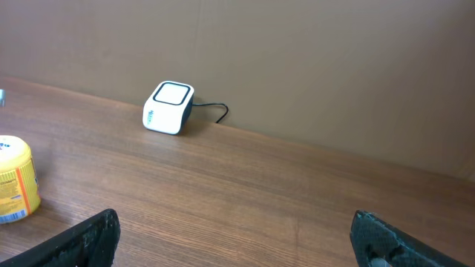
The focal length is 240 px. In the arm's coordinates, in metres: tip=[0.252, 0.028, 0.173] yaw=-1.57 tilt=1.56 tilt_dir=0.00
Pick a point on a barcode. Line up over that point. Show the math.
Barcode: at (12, 217)
Where the gripper would land: below the image
Error right in the image: about -0.231 m
Error up in the image: about 0.136 m
Image right, in the arm's axes = (cos(yaw), sin(yaw)) = (cos(-1.57), sin(-1.57)) = (0.001, -1.000)
Image up, in the arm's axes = (-sin(yaw), cos(yaw)) = (1.000, 0.001)
Move = error right * image right + error up * image up = -0.231 * (0.001, -1.000) + 0.136 * (1.000, 0.001) = (0.136, 0.231) m
Target = tip + move = (0.252, 0.028) + (0.136, 0.231) = (0.388, 0.259) m
Distance to move = sqrt(0.136^2 + 0.231^2) = 0.268 m
Lined up before the move (within 0.02 m)? 0.268 >= 0.02, so no
